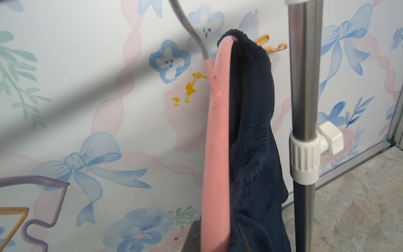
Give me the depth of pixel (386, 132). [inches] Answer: Roughly 22 inches from the viewpoint.
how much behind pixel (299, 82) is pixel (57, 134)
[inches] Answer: My estimate is 8 inches.
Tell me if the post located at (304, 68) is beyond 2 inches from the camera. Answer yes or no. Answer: yes
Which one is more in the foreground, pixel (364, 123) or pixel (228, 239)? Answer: It's pixel (228, 239).
